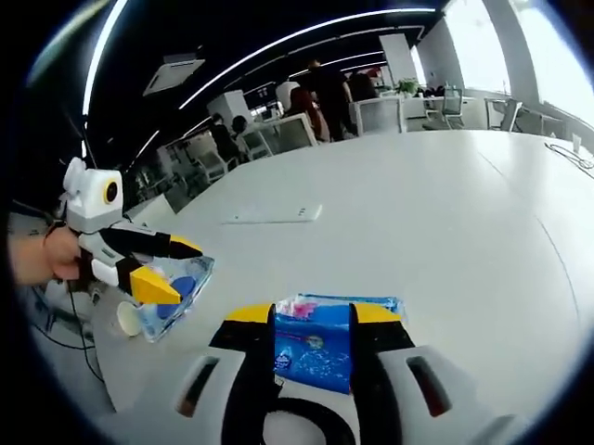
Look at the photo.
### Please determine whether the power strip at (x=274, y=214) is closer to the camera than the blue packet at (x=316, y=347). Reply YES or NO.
NO

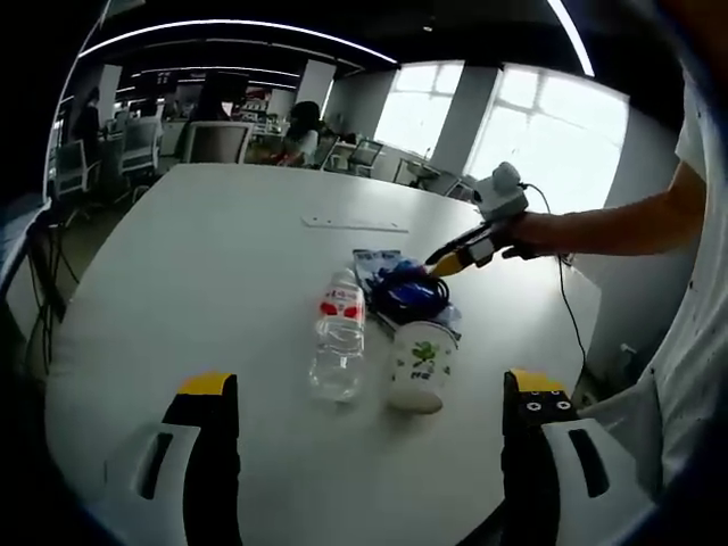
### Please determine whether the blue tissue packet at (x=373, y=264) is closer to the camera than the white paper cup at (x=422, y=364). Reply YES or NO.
NO

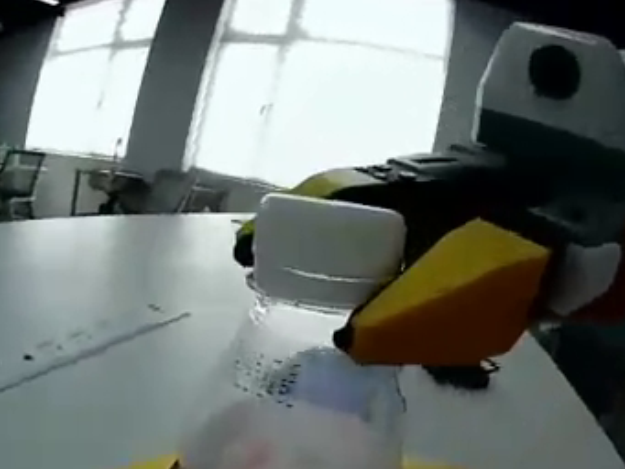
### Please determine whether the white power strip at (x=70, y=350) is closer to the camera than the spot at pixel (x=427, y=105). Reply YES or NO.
YES

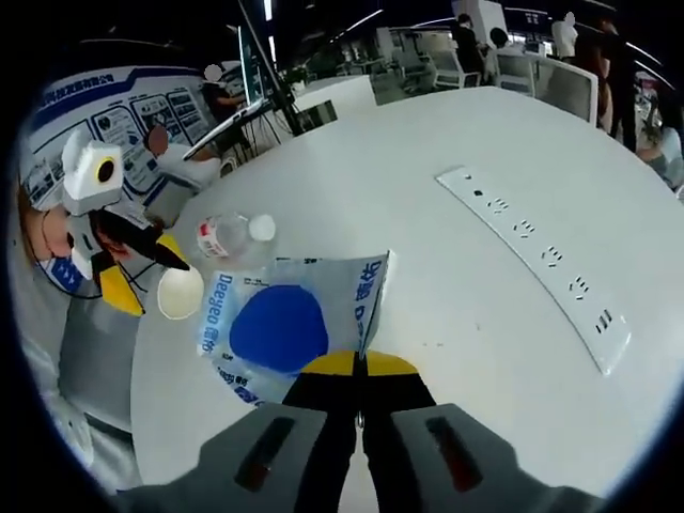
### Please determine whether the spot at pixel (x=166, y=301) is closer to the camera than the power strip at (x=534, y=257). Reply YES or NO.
NO

